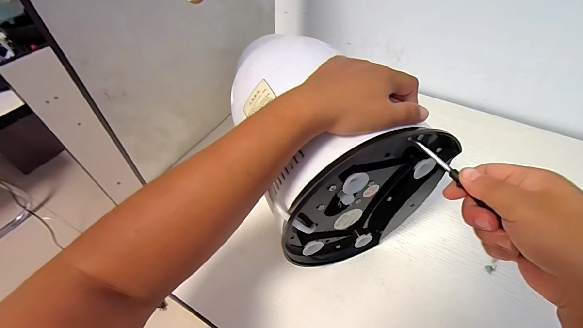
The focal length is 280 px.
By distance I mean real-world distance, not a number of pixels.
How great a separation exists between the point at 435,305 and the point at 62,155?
175.8 cm

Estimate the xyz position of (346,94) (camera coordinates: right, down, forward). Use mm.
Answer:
(43, -55, 218)

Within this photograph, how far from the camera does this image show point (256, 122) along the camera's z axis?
0.218 m

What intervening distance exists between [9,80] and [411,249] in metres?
0.785

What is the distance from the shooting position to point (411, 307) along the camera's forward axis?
339mm

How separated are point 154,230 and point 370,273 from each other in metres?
0.282

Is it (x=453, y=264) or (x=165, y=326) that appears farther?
(x=165, y=326)

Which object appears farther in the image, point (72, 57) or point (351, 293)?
point (351, 293)

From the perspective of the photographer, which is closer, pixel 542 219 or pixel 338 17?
pixel 542 219

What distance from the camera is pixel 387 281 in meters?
0.360

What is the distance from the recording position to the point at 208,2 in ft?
1.368

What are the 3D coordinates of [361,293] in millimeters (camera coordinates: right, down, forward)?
(90, 166, 353)

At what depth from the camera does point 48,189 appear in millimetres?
1348

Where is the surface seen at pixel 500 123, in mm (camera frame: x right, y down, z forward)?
(448, -88, 590)

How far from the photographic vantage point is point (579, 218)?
16.1 centimetres

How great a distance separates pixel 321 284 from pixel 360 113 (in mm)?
239

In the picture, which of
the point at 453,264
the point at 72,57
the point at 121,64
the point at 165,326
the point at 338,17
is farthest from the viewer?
the point at 165,326

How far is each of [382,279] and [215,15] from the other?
46.1 cm

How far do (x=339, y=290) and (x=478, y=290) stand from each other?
170 millimetres

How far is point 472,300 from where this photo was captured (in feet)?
1.101

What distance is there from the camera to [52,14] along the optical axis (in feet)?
0.841

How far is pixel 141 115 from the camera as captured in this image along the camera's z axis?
1.279 ft

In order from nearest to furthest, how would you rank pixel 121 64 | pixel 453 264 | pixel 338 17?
pixel 121 64 → pixel 453 264 → pixel 338 17
